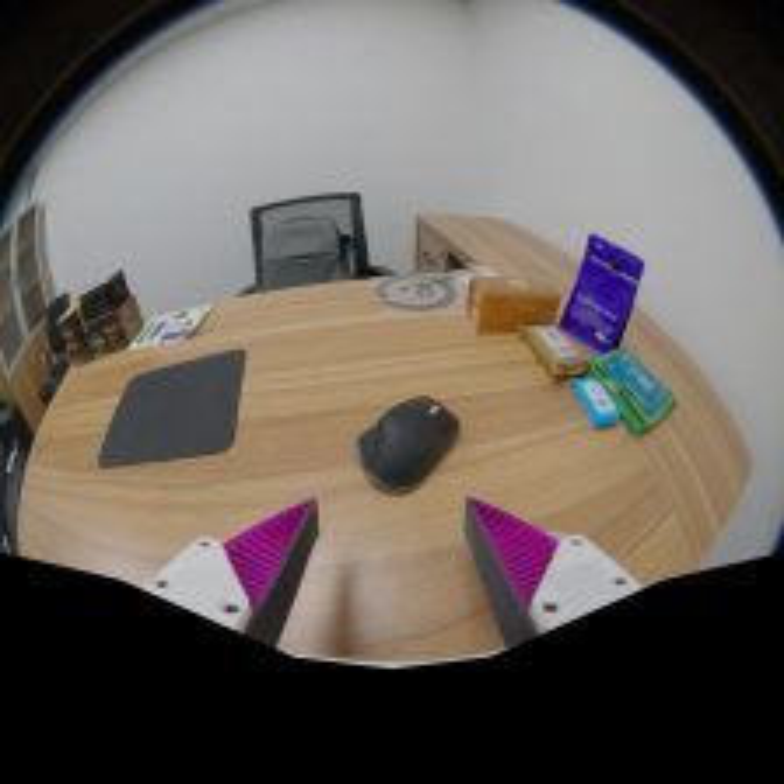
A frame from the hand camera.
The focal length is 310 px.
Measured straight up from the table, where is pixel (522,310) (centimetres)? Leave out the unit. 4.3
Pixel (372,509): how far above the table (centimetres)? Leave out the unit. 0.0
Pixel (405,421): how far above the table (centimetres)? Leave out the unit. 4.5
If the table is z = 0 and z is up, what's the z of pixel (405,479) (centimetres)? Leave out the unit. 1.7
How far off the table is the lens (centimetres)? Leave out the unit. 26.6
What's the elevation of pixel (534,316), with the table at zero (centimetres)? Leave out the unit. 3.2
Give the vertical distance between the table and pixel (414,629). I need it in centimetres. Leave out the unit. 0.0
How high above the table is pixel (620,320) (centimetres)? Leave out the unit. 7.9
